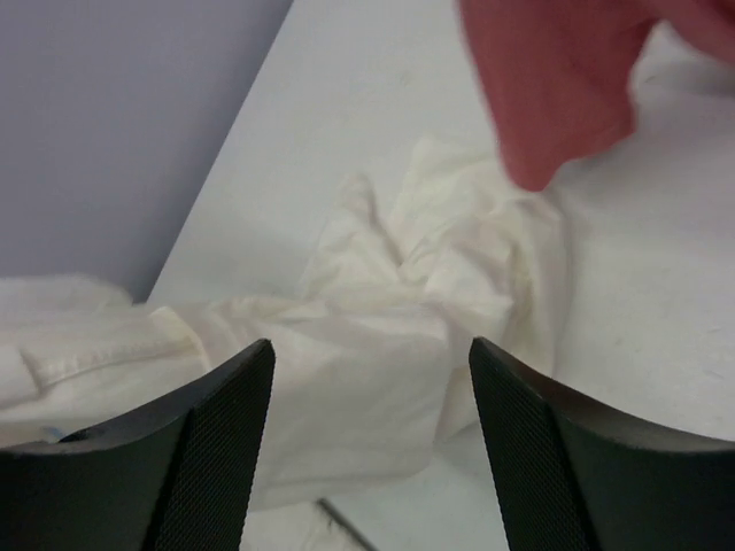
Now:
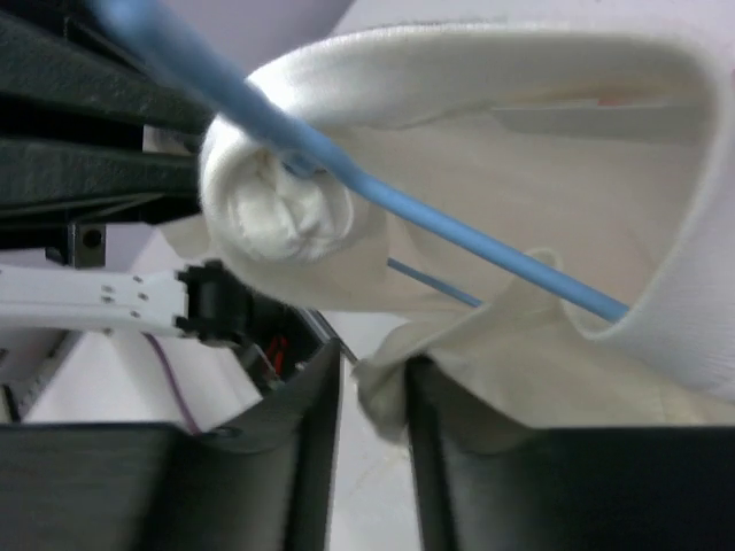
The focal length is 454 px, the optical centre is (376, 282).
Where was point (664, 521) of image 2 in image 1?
on the gripper
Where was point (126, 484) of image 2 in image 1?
on the gripper
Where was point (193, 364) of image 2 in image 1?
hidden
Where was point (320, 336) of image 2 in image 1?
hidden
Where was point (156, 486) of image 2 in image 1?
on the gripper
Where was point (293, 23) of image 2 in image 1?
[182, 160]
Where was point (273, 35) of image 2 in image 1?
[166, 173]
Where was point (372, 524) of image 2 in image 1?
out of view
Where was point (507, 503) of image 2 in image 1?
on the gripper
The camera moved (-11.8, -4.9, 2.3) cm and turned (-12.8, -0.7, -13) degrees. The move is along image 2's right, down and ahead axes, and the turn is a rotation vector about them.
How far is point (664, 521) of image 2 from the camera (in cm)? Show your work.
Same point in image 1: it moves with the camera, so can't triangulate
Depth ≈ 3.0 cm
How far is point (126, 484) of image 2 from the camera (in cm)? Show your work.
Same point in image 1: it moves with the camera, so can't triangulate
Depth ≈ 3.2 cm
